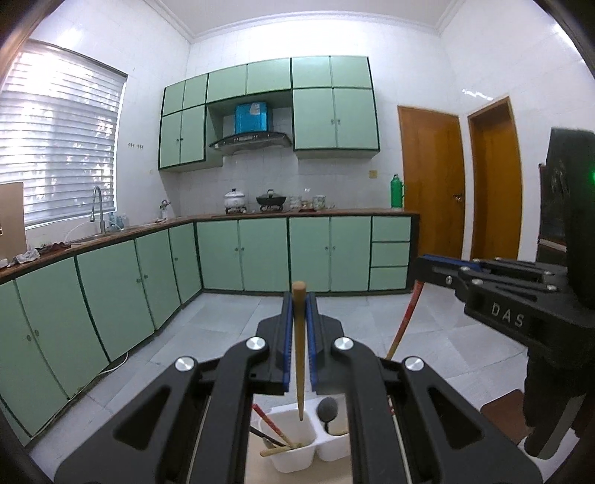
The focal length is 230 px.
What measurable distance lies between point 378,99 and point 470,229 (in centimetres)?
193.9

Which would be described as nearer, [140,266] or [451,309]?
[140,266]

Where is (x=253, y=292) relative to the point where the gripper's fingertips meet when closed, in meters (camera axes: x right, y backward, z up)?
(-0.459, -2.069, -0.449)

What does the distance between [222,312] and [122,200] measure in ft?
4.612

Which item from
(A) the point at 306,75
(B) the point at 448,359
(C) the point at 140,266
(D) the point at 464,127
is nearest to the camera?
(B) the point at 448,359

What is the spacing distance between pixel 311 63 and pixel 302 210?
1497 millimetres

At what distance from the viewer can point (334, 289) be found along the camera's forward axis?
6.788 ft

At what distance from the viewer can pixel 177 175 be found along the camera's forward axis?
8.245 ft

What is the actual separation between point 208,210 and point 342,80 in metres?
2.094

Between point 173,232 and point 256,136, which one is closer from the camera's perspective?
point 173,232

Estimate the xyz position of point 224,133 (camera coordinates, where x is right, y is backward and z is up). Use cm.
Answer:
(-90.6, -240.8, 131.5)

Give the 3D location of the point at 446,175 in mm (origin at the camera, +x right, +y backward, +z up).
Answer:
(1760, -2258, 821)

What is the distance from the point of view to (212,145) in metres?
2.033

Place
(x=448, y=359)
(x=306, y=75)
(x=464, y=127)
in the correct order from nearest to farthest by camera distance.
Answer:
(x=448, y=359)
(x=306, y=75)
(x=464, y=127)

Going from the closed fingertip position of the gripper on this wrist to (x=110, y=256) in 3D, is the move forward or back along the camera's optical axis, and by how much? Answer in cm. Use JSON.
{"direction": "forward", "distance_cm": 88.9}

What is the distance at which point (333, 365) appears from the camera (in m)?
0.072

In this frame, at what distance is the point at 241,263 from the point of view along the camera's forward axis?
83.57 inches

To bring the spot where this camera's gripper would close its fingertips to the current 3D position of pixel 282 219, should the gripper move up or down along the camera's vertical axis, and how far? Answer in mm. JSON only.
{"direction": "up", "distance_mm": 251}

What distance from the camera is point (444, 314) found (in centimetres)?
155.7

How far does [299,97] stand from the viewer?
1833mm

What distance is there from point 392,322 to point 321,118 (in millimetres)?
1833

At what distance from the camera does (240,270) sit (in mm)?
2139

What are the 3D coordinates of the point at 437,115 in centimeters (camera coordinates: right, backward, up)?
(168.6, -210.8, 157.3)

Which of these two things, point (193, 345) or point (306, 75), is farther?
point (306, 75)

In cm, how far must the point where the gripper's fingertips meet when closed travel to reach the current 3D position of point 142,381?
138.4

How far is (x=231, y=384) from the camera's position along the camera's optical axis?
0.056 meters

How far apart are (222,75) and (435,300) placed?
310.5cm
